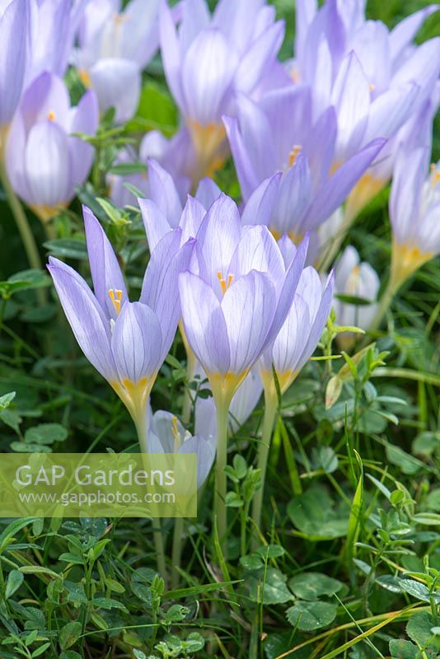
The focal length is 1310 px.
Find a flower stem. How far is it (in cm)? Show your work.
Position in the image: (221, 472)
Edges: (221, 401), (224, 554)
Size in the image = sqrt((224 - 221)**2 + (554 - 401)**2) = 153 px
Physical size ~ 4.0 cm
Depth = focal length * physical size / size in the image = 1310 * 4.0 / 153 = 34.2 cm
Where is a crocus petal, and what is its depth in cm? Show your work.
Position in the image: (166, 283)
Edges: (161, 357), (175, 229)
Size in the image = sqrt((175 - 161)**2 + (357 - 229)**2) = 129 px
Physical size ~ 3.2 cm
Depth = focal length * physical size / size in the image = 1310 * 3.2 / 129 = 32.5 cm
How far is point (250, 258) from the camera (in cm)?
32.7
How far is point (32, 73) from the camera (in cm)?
41.6
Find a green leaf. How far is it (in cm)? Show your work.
Position in the image: (317, 515)
Edges: (294, 498), (345, 535)
Size in the image = sqrt((345 - 294)**2 + (535 - 498)**2) = 63 px
Physical size ~ 1.8 cm
Depth = focal length * physical size / size in the image = 1310 * 1.8 / 63 = 37.4 cm
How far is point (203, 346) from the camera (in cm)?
32.3
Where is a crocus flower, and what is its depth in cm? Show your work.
Position in the image: (124, 320)
Edges: (87, 209), (143, 446)
Size in the image = sqrt((143 - 87)**2 + (446 - 209)**2) = 244 px
Physical size ~ 6.0 cm
Depth = focal length * physical size / size in the image = 1310 * 6.0 / 244 = 32.2 cm
